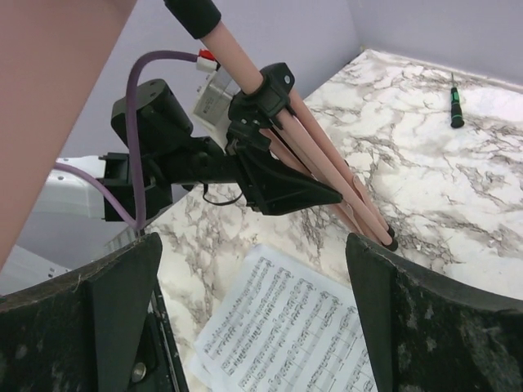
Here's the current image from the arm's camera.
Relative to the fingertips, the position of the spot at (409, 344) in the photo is lower.
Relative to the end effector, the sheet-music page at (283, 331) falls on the right.
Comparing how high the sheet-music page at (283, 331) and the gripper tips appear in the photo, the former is lower.
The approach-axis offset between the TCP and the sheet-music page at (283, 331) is 2.8 in.
